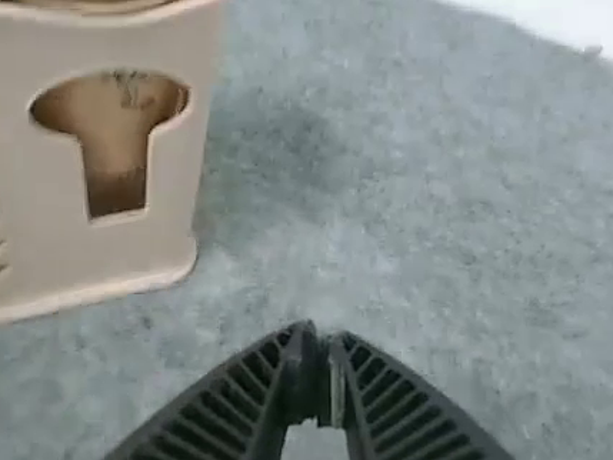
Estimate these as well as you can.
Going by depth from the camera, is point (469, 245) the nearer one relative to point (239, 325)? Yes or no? no
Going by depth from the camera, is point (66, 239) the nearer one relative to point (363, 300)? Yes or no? yes
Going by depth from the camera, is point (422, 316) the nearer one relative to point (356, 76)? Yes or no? yes
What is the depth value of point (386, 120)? 40.0 cm
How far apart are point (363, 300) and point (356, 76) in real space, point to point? 17.1 cm
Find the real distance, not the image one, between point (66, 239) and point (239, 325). 8.3 cm
